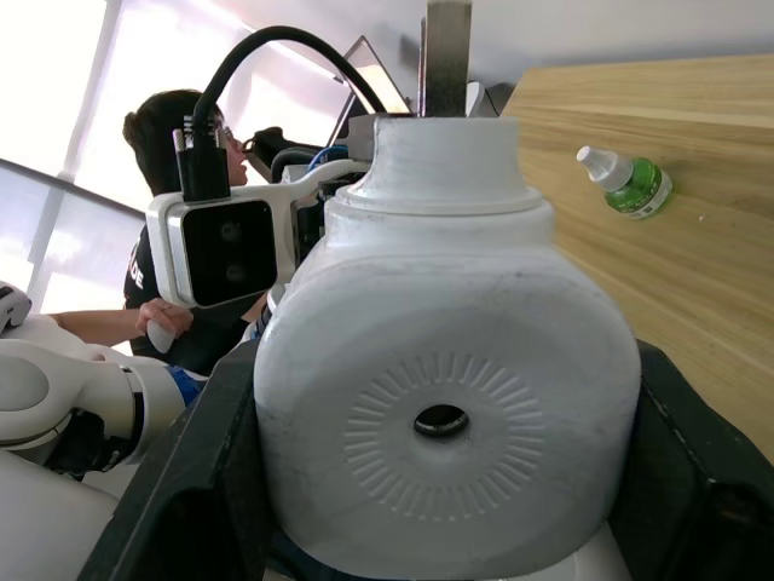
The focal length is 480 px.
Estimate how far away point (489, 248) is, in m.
0.065
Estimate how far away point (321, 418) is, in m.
0.066
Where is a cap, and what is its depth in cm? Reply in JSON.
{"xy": [608, 168], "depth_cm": 36.8}
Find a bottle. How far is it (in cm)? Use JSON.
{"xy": [637, 187], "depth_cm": 37.3}
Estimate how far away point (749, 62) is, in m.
0.367
